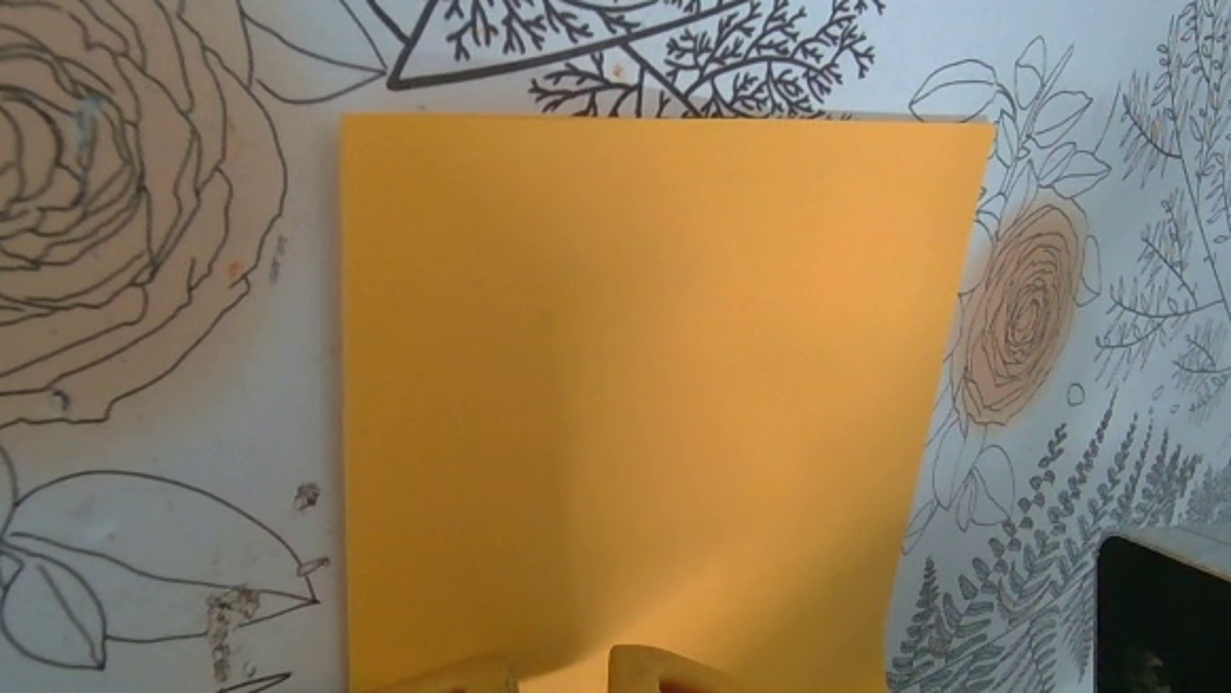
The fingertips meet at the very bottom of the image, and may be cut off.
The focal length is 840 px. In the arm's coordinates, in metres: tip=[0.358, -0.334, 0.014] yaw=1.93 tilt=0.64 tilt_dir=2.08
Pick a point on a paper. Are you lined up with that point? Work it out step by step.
Paper: at (645, 346)
Spot straight below the gripper: (542, 673)
Offset right in the picture ≈ 0.014 m
Offset up in the picture ≈ 0.037 m
Picture right, in the arm's axes = (cos(yaw), sin(yaw)) = (cos(1.93), sin(1.93)) = (-0.352, 0.936)
Picture up, in the arm's axes = (-sin(yaw), cos(yaw)) = (-0.936, -0.352)
Move = offset right × picture right + offset up × picture up = 0.014 × (-0.352, 0.936) + 0.037 × (-0.936, -0.352) = (-0.040, 0.000) m
Goal = tip + move = (0.358, -0.334) + (-0.040, 0.000) = (0.318, -0.334) m
Distance to move = √((-0.040)² + 0.000²) = 0.040 m
Lined up (within 0.02 m)? 0.040 ≥ 0.02, so no
